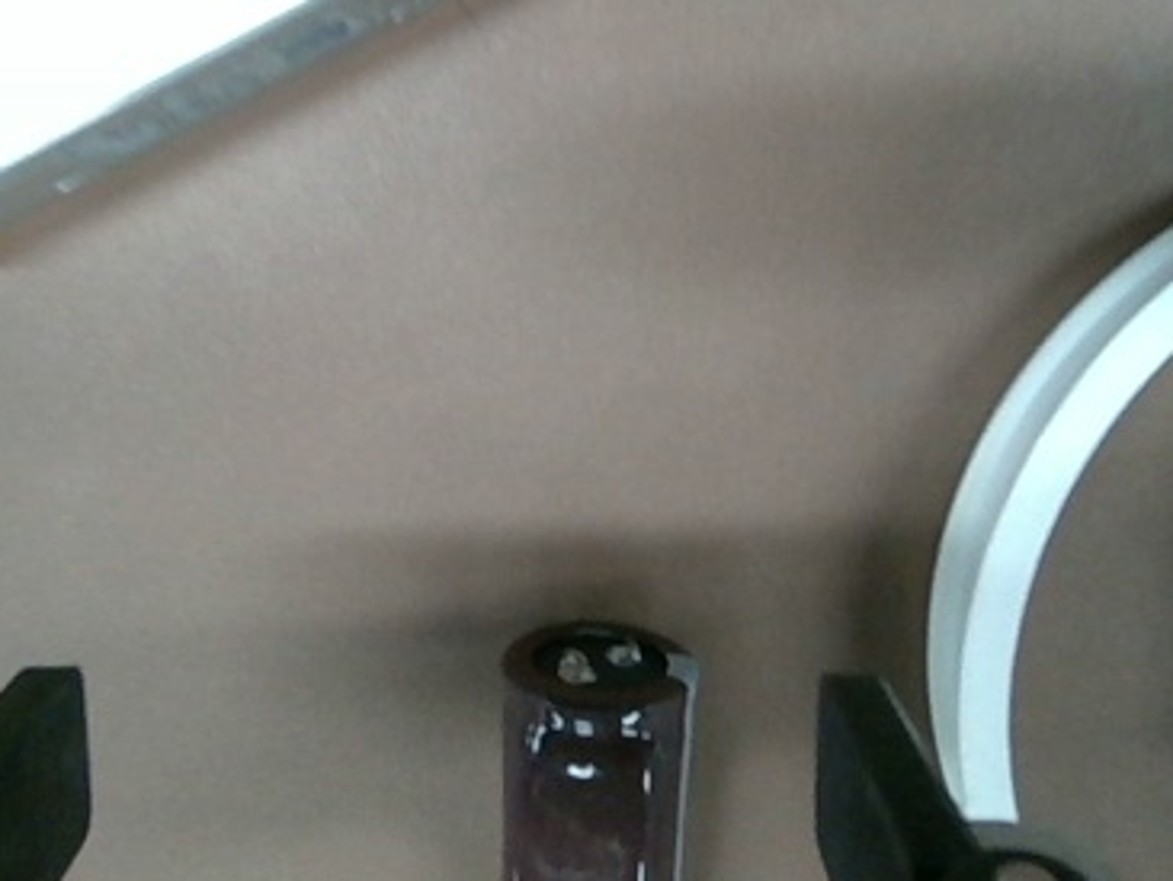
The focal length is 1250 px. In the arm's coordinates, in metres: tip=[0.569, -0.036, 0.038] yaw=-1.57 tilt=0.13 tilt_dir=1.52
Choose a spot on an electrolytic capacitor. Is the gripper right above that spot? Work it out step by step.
Electrolytic capacitor: pixel (594, 690)
Going straight down, the gripper lands at: (504, 618)
Gap right in the image ≈ 0.017 m
Gap up in the image ≈ -0.002 m
Image right, in the arm's axes = (cos(yaw), sin(yaw)) = (cos(-1.57), sin(-1.57)) = (0.001, -1.000)
Image up, in the arm's axes = (-sin(yaw), cos(yaw)) = (1.000, 0.001)
Move = gap right * image right + gap up * image up = 0.017 * (0.001, -1.000) + (-0.002) * (1.000, 0.001) = (-0.002, -0.017) m
Goal = tip + move = (0.569, -0.036) + (-0.002, -0.017) = (0.567, -0.053) m
Length of the move = sqrt((-0.002)^2 + (-0.017)^2) = 0.017 m
Lined up (within 0.02 m)? 0.017 < 0.02, so yes
